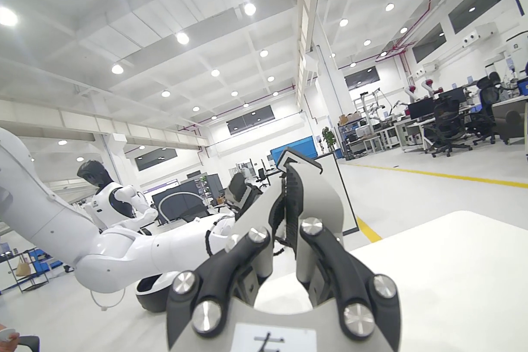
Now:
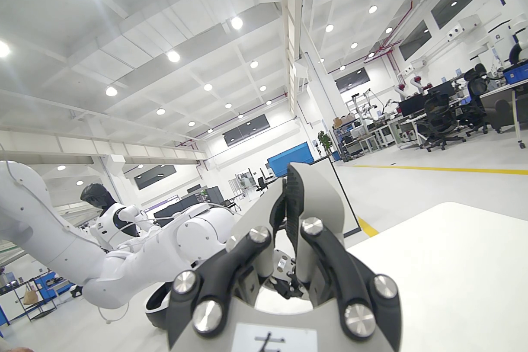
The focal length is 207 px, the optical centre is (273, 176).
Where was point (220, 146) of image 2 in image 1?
[223, 134]
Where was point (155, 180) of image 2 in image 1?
[156, 163]
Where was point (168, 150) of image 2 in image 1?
[170, 133]
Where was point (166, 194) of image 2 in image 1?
[165, 177]
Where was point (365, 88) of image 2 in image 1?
[375, 87]
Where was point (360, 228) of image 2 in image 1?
[358, 228]
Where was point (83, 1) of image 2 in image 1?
out of view
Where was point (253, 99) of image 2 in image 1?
[260, 89]
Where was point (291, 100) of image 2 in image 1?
[298, 93]
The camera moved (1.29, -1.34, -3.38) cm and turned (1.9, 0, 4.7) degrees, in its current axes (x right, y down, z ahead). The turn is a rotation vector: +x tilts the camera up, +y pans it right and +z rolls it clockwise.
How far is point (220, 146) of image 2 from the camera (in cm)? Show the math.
Same point in image 1: (223, 134)
Lens distortion: small
Without the rotation = (223, 134) rotated by (-1.9, 0, -4.7) degrees = (220, 145)
Parallax in y = 145 - 146 = -1 px, too small to triangulate
Depth by eye: about 718.6 cm
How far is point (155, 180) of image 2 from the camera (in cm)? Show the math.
Same point in image 1: (156, 163)
Lens distortion: small
Without the rotation = (156, 163) rotated by (-1.9, 0, -4.7) degrees = (156, 179)
Parallax in x = 156 - 155 = 1 px, too small to triangulate
Depth by eye: about 681.2 cm
